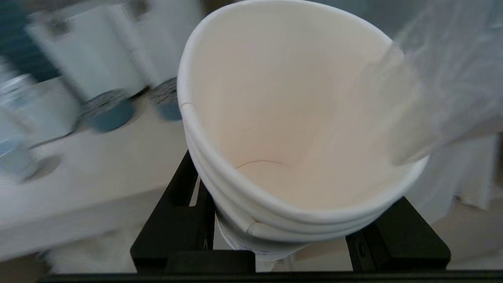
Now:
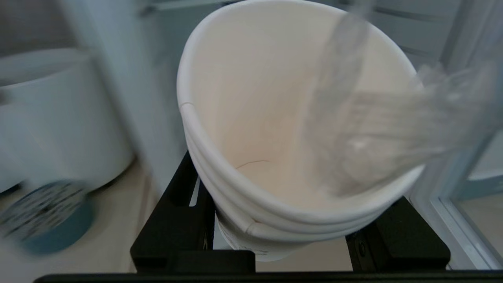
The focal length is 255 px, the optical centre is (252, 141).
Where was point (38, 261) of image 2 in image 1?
[178, 122]
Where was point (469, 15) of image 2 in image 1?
out of view
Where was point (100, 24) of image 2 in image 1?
out of view
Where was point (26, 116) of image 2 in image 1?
[160, 19]
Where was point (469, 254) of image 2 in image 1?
out of view
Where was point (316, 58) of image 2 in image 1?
out of view
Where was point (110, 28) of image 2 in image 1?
out of view
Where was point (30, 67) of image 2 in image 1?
out of view
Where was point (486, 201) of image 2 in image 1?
out of view
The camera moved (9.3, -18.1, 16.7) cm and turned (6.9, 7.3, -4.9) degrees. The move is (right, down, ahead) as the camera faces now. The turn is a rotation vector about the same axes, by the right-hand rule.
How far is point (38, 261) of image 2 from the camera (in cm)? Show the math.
Same point in image 1: (178, 122)
Lens distortion: small
Corrected for the turn = (178, 122) rotated by (-6.9, -7.3, 4.9) degrees = (142, 145)
Parallax in y = 145 - 261 = -116 px
Pixels from centre = 145 - 141 = 4 px
Depth = (focal length * move down - pixels from centre * move ahead) / parallax = (255 * (-18.1) - 4 * 16.7) / (-116) = (-4615.5 - 66.8) / (-116) = -4682.3 / (-116) = 40.4 cm
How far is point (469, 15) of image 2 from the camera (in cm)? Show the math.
Same point in image 1: out of view, so can't triangulate
Depth ~ 24.6 cm
